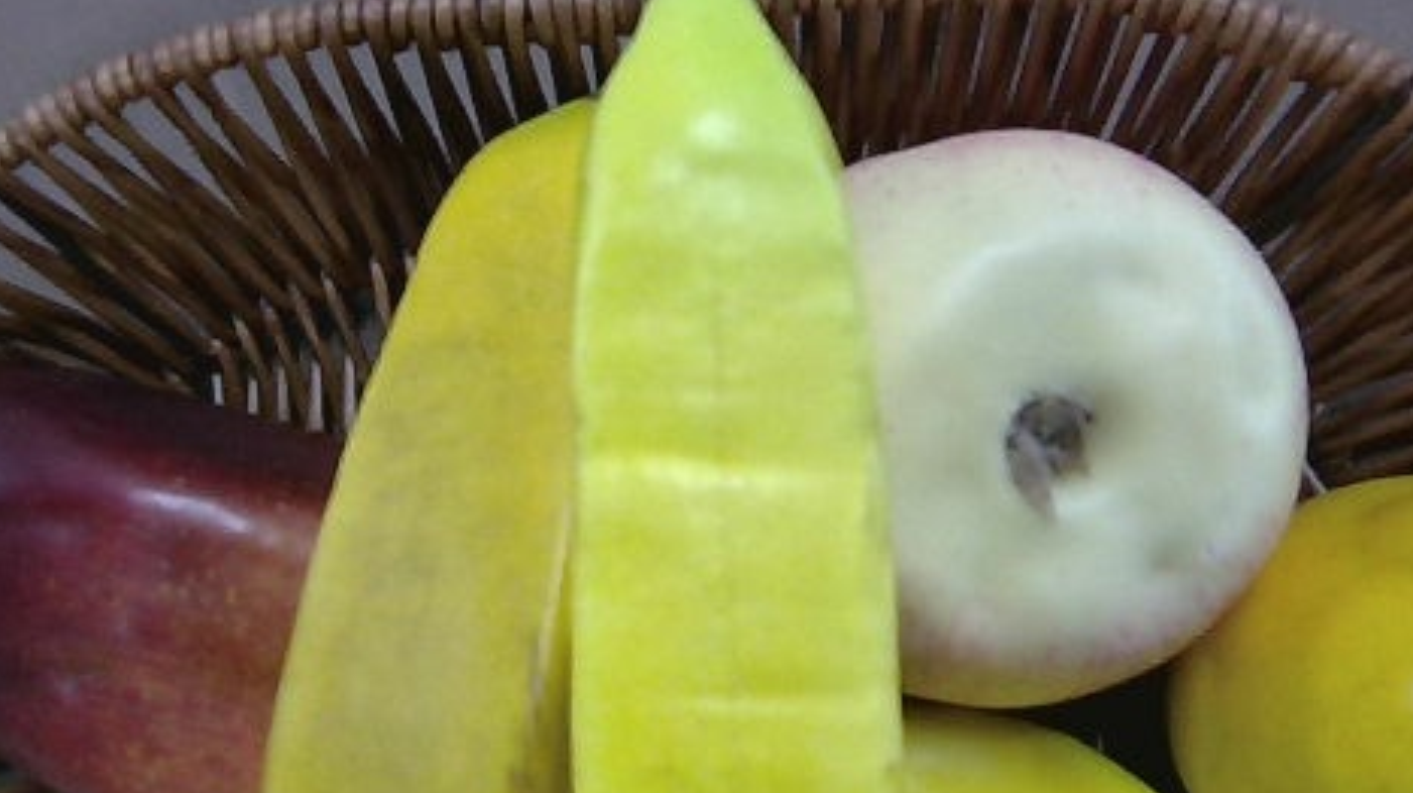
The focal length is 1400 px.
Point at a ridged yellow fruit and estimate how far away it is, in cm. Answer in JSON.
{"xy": [736, 700], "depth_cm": 13.6}
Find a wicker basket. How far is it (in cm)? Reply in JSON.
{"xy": [192, 219], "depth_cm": 22.8}
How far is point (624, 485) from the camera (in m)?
0.141
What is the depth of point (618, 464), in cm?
14.1
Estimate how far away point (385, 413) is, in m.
0.173
